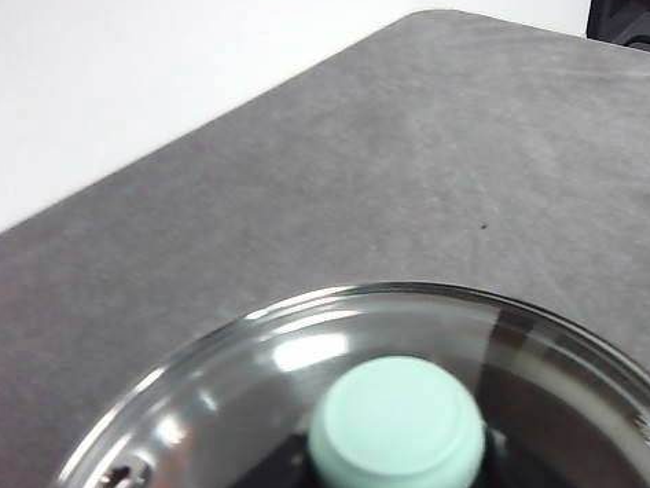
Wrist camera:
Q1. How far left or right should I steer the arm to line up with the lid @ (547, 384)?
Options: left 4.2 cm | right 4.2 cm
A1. right 4.2 cm

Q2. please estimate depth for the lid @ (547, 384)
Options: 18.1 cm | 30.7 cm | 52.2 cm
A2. 18.1 cm

